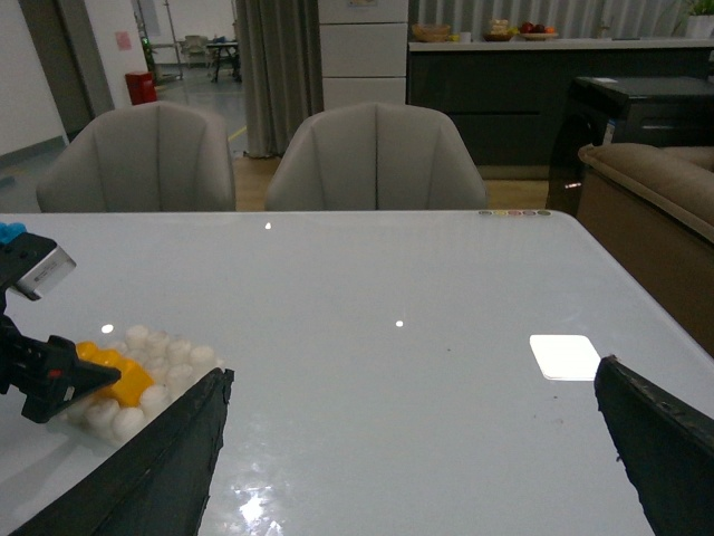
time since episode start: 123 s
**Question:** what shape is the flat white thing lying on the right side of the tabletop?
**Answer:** roughly square

**Question:** what depth is the surface at <387, 182> at
**Answer:** 100.2 cm

**Question:** Please compare the surface at <295, 384> and the surface at <636, 433> and say which is nearer to the camera.
**Answer:** the surface at <636, 433>

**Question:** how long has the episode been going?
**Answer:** 123 s

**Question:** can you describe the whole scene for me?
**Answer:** a glossy white table fills most of the view, with two dark gripper fingers reaching in from the bottom corners. on the left, another black gripper is by a bumpy white object with something yellow-orange on it. behind the table there are grey chairs, a brown couch and a dark kitchen counter with bowls of food on it.

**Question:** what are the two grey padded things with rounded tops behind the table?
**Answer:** chairs

**Question:** Guess how far the table at pixel <446, 292> is from the lens.
**Answer:** 62.4 cm

